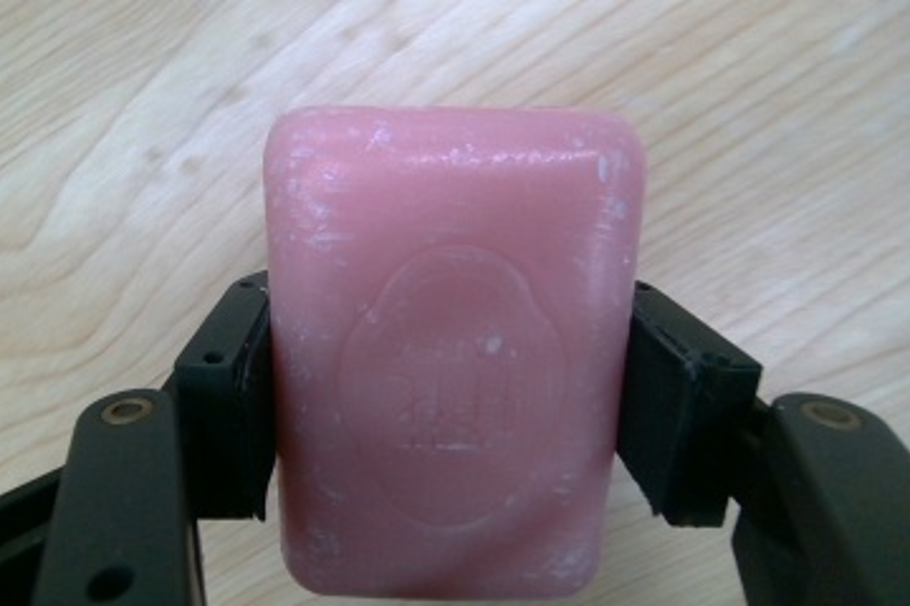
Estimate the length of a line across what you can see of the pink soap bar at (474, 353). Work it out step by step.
True size ≈ 5.3 cm
Edge pixels: (276, 353), (623, 353)
Apparent size = 623 - 276 = 347 px
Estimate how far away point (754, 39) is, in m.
0.11
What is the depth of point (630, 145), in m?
0.07
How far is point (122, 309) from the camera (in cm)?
12.3
